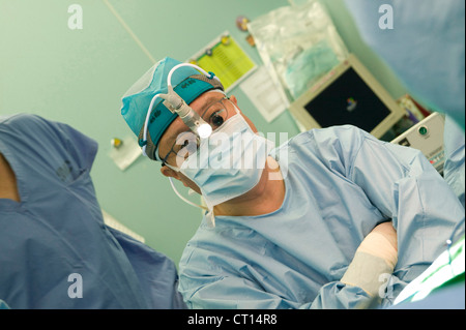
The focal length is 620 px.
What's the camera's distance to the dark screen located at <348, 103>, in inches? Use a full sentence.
The distance from the camera to the dark screen located at <348, 103> is 82.7 in.
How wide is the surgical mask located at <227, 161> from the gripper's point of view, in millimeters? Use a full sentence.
To fit around the surgical mask located at <227, 161>, the fingers should spread 160 mm.
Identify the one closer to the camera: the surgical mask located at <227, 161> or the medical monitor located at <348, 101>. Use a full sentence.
The nearer to the camera, of the surgical mask located at <227, 161> and the medical monitor located at <348, 101>, is the surgical mask.
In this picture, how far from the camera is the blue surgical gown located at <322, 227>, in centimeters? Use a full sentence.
The blue surgical gown located at <322, 227> has a depth from the camera of 131.4 cm.
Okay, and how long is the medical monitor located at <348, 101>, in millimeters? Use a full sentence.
The longest measurement of the medical monitor located at <348, 101> is around 363 mm.
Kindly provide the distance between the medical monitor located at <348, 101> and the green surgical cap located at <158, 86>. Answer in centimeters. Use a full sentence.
A string stretched from the medical monitor located at <348, 101> to the green surgical cap located at <158, 86> would measure 97.7 cm.
